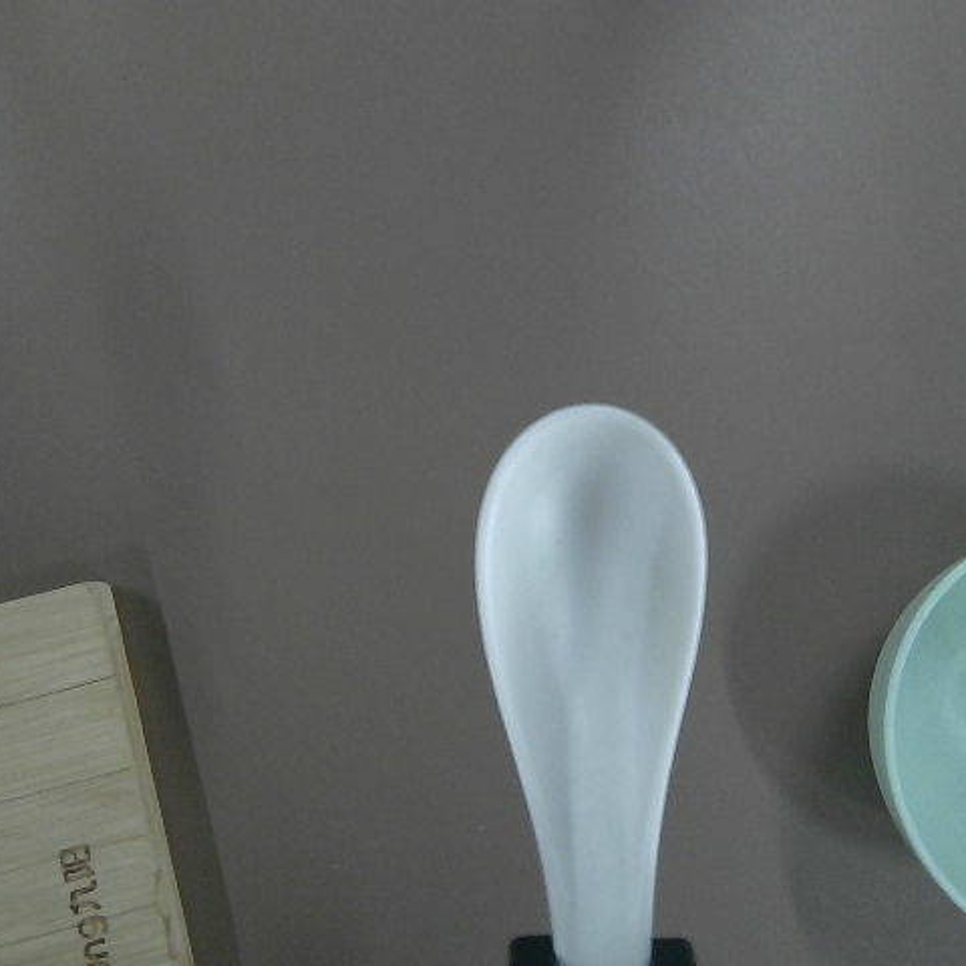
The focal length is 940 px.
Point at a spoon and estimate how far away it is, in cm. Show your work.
Pixel: (590, 528)
Opposite edges: (494, 685), (689, 685)
Apparent span = 689 - 494 = 195 px
True span: about 4.2 cm
Depth = focal length * true span / apparent span = 940 * 4.2 / 195 = 20.2 cm
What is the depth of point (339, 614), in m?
0.335
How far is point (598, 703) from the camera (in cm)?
18.1
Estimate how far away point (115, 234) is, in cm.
34.7
